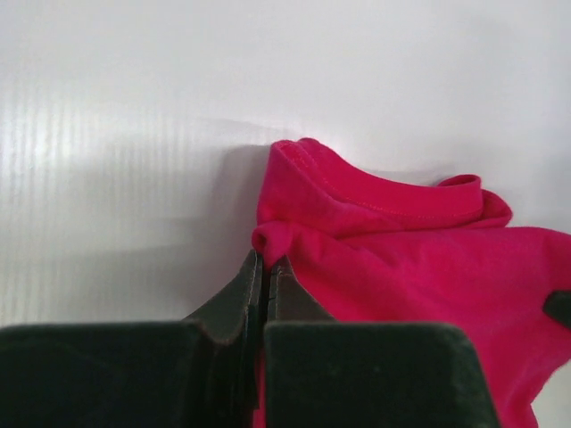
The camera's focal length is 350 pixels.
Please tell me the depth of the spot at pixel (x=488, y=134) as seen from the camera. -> about 248 millimetres
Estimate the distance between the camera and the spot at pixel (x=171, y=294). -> about 164 millimetres
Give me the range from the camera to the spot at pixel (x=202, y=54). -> about 158 millimetres
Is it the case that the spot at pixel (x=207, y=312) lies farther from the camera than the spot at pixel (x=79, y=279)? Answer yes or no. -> no
